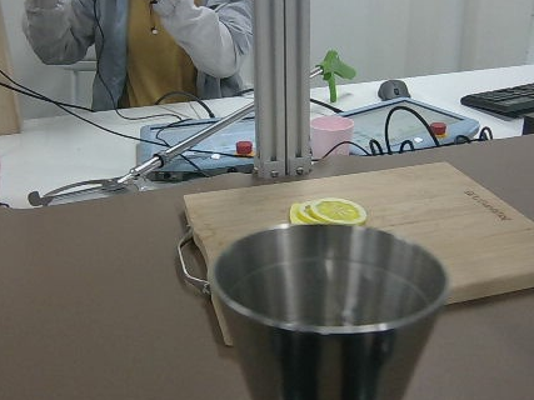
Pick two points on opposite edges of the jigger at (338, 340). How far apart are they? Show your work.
True span ≈ 4.5 cm
Endpoints: (233, 340), (425, 340)
Span in pixels = 425 - 233 = 192 px
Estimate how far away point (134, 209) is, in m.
0.651
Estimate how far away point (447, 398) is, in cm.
39.1
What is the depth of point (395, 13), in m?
2.859
